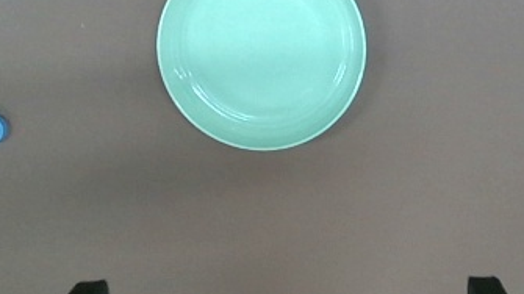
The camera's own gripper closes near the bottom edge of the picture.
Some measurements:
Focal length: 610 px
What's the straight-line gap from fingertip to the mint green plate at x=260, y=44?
44.2 cm from the fingertips.
